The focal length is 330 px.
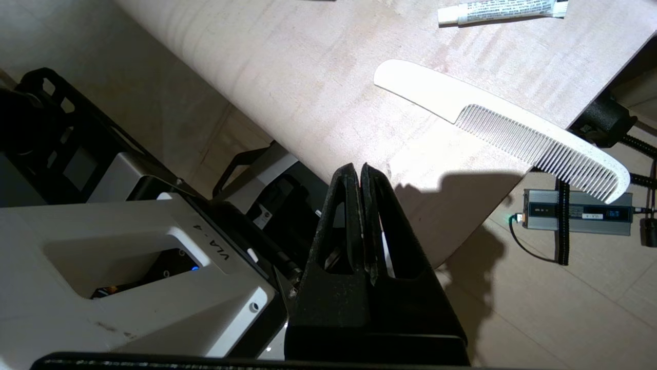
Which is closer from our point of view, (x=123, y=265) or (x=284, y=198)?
(x=123, y=265)

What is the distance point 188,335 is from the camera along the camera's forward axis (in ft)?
0.978

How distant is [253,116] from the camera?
0.282 m

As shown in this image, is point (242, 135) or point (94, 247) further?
point (242, 135)

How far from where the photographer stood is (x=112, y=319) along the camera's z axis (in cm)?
22.4

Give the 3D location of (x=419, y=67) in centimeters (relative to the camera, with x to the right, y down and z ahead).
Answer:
(6.1, -7.9, 22.4)

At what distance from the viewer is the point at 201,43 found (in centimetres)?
28.6

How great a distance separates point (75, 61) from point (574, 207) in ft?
6.119

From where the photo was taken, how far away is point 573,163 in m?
0.194

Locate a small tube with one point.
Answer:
(502, 11)

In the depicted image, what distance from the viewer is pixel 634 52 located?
187 mm

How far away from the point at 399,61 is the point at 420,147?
61mm

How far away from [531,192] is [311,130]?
0.762m

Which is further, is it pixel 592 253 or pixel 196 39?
pixel 592 253

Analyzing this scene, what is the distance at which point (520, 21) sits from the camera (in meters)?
0.205

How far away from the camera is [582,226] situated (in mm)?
783

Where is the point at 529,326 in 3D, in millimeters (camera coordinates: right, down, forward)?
(518, 365, 849)

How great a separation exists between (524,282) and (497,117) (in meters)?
0.809
